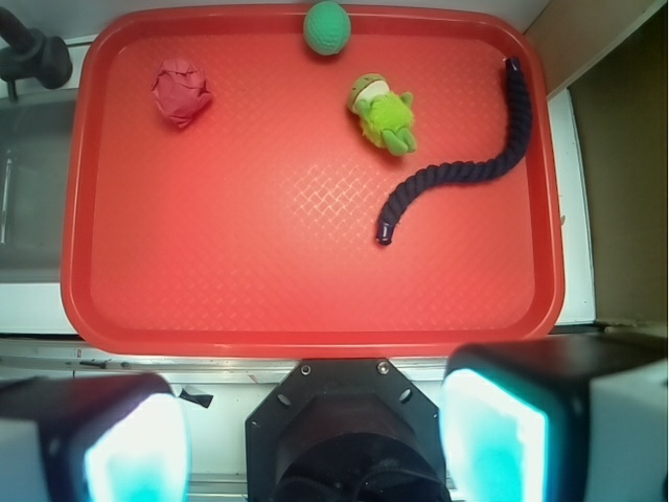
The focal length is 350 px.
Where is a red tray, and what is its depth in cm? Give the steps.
Pixel: (273, 303)
Edge pixels: (69, 181), (555, 181)
Size in pixels = 555 - 69 = 486 px
Actual size ≈ 41.8 cm
Distance = focal length * actual size / size in pixels = 350 * 41.8 / 486 = 30.1 cm
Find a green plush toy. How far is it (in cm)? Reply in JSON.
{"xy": [384, 111], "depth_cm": 27.6}
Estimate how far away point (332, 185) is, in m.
0.299
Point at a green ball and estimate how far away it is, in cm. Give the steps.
Pixel: (326, 25)
Edge pixels: (303, 28), (350, 28)
Size in pixels = 350 - 303 = 47 px
Actual size ≈ 4.1 cm
Distance = focal length * actual size / size in pixels = 350 * 4.1 / 47 = 30.5 cm
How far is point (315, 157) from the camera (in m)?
0.300
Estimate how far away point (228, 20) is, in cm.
29.6
